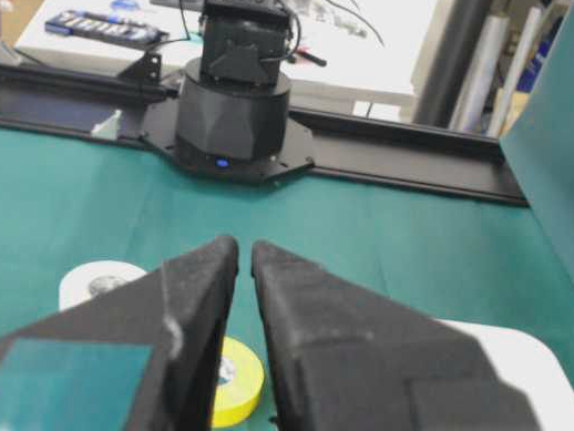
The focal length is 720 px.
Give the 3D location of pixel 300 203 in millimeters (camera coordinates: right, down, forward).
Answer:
(15, -13, 769)

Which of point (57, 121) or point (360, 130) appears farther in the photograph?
point (360, 130)

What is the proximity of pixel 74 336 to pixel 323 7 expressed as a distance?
1.444 meters

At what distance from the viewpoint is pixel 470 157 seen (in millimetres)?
953

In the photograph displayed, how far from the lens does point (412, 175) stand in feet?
2.867

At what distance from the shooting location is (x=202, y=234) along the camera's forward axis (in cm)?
68.2

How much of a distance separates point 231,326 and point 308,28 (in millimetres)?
890

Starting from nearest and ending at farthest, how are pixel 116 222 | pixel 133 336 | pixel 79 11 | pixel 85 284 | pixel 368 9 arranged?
pixel 133 336, pixel 85 284, pixel 116 222, pixel 79 11, pixel 368 9

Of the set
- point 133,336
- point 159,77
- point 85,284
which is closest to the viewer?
point 133,336

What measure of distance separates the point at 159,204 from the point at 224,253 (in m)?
0.588

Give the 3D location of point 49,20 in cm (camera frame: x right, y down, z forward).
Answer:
(-36.2, -29.7, 109.1)

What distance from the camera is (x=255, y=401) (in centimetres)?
49.9

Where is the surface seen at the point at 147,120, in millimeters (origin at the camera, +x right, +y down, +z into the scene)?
(-157, -108, 812)

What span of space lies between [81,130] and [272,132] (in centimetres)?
21.7

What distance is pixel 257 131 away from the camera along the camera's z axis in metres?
0.760

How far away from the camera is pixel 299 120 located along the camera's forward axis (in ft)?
3.071

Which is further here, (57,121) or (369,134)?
(369,134)

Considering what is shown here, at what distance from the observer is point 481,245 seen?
0.765 m

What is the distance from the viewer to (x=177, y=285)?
11.3cm

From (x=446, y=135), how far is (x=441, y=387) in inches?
35.85

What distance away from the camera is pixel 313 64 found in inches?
46.26

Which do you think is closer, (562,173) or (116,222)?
(116,222)

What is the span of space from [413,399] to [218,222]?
632mm
